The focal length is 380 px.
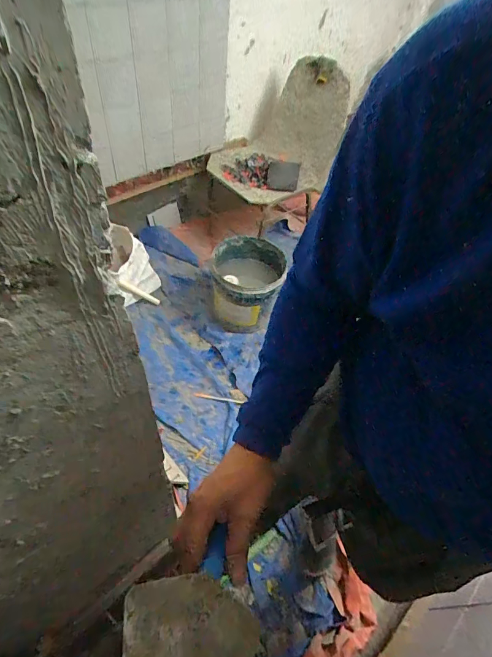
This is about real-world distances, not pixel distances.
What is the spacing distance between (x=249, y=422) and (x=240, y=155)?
5.552ft

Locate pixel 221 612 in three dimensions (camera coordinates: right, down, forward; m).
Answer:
(-0.019, 0.215, 0.286)

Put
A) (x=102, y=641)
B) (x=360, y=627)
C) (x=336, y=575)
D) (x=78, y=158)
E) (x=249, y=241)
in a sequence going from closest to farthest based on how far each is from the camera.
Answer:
(x=78, y=158) < (x=102, y=641) < (x=360, y=627) < (x=336, y=575) < (x=249, y=241)

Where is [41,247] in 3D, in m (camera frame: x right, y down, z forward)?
(-0.108, -0.043, 0.198)

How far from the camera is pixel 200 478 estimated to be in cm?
124.0

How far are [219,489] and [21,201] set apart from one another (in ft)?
1.066

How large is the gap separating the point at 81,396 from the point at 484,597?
74.0cm

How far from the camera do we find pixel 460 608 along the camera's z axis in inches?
26.32

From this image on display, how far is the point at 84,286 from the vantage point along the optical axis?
0.233 metres

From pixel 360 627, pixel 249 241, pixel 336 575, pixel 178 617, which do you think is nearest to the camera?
pixel 178 617

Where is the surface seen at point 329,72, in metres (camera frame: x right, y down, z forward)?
(0.366, -1.118, 1.643)

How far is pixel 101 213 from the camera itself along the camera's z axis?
20.8cm

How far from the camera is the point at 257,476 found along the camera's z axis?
0.400 m

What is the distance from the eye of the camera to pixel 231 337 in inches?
63.49

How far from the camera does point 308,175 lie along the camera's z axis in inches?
65.79

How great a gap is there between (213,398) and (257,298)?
16.70 inches

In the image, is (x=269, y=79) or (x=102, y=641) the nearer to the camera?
(x=102, y=641)

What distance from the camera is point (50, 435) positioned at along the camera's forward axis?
0.989 feet

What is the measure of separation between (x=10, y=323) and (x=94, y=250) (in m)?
0.063

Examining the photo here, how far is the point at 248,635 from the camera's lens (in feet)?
0.914

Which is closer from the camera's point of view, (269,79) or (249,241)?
(249,241)

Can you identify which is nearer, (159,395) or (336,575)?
(336,575)

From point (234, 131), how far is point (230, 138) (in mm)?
36
